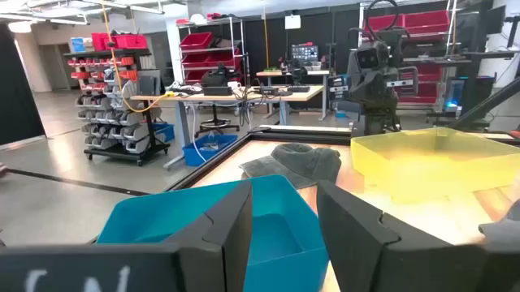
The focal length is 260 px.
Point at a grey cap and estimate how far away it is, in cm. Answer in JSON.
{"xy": [307, 165], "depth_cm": 54.2}
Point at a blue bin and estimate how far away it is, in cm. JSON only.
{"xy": [288, 262], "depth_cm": 24.6}
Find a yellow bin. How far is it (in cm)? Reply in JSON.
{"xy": [416, 153], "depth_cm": 65.7}
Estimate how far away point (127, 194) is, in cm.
258.9
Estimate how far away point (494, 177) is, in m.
0.480
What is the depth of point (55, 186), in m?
2.838
